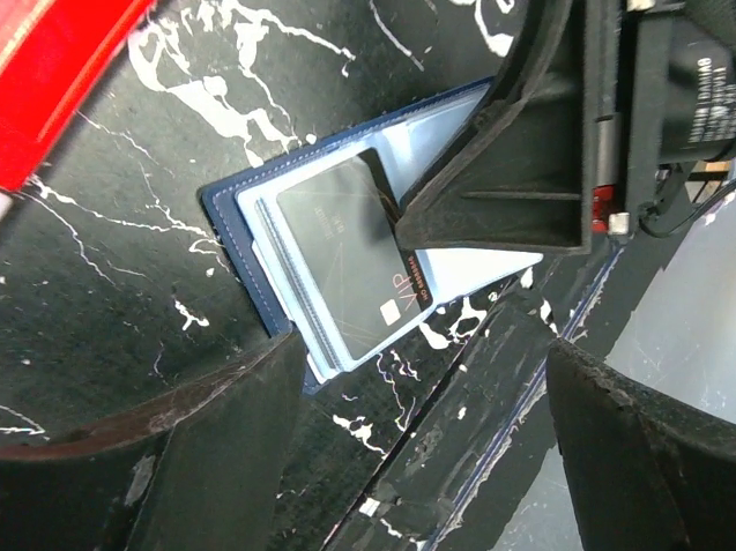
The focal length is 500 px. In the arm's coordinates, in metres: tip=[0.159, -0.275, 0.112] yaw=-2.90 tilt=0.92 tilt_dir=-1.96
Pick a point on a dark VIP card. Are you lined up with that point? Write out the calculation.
Dark VIP card: pixel (337, 207)
Where the gripper would land if lowered vertically: (302, 296)
Error right in the image ≈ 0.017 m
Error up in the image ≈ 0.037 m
Image right, in the arm's axes = (cos(yaw), sin(yaw)) = (cos(-2.90), sin(-2.90)) = (-0.971, -0.239)
Image up, in the arm's axes = (-sin(yaw), cos(yaw)) = (0.239, -0.971)
Move = error right · image right + error up · image up = 0.017 · (-0.971, -0.239) + 0.037 · (0.239, -0.971) = (-0.008, -0.040) m
Target = tip + move = (0.159, -0.275) + (-0.008, -0.040) = (0.151, -0.315) m
Distance to move = √((-0.008)² + (-0.040)²) = 0.041 m
Lined up (within 0.02 m)? 0.041 ≥ 0.02, so no
